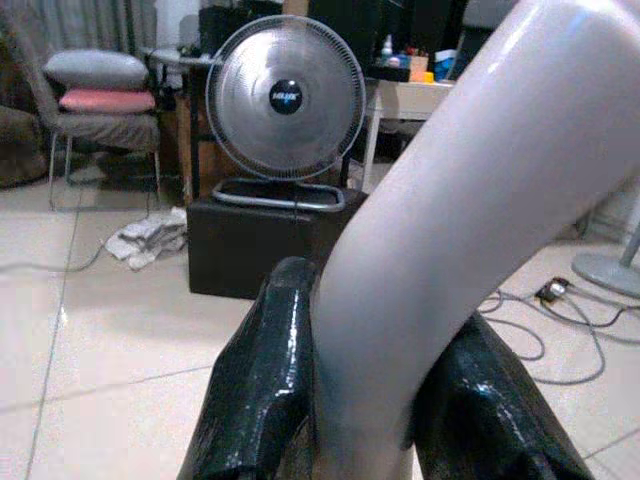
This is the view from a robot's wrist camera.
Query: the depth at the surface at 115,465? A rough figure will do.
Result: That's 73 cm.
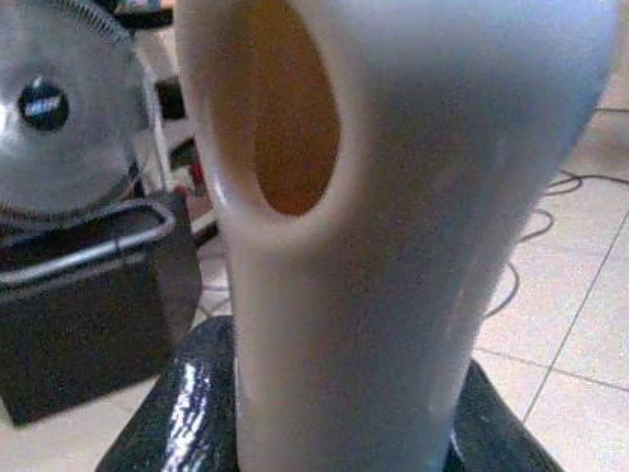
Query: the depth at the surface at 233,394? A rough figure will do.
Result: That's 6 cm.
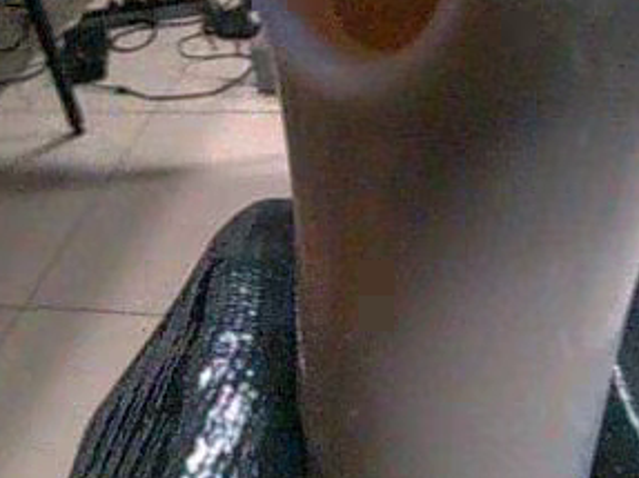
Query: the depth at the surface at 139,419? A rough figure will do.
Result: That's 6 cm.
